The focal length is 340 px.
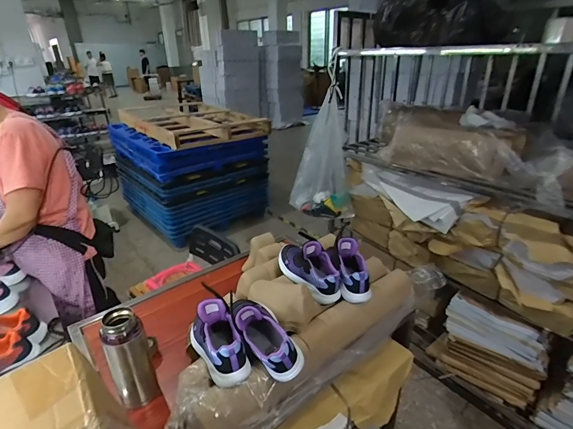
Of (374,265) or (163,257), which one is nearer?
(374,265)

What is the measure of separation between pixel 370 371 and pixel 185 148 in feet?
6.808

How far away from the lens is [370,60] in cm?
174.7

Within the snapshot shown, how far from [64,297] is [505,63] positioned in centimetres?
190.0

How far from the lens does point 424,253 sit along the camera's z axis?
1572mm

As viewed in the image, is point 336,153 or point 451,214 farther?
point 336,153

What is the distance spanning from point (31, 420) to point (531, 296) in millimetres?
1513

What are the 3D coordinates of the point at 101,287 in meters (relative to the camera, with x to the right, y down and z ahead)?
(-0.685, 0.272, 1.257)

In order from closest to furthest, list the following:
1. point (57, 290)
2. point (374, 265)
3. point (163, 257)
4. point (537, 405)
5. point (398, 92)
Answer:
point (374, 265) < point (57, 290) < point (537, 405) < point (398, 92) < point (163, 257)

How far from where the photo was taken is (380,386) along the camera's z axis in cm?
88.1

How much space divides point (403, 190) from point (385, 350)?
0.773 m

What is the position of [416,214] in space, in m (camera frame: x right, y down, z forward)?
(0.584, -0.001, 1.530)

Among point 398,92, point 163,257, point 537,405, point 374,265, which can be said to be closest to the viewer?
point 374,265

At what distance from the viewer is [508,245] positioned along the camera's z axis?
1.278 meters

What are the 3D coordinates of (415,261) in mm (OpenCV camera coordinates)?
(623, 228, 1639)

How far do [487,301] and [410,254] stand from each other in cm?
37.0

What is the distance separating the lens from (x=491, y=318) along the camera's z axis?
1.397 metres

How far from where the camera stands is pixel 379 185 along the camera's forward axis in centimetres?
158.3

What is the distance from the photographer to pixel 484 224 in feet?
4.366

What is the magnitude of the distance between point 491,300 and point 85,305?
5.156 ft

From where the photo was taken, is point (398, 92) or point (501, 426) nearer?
point (501, 426)

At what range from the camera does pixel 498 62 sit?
1.409 m

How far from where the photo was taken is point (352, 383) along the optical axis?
0.861m
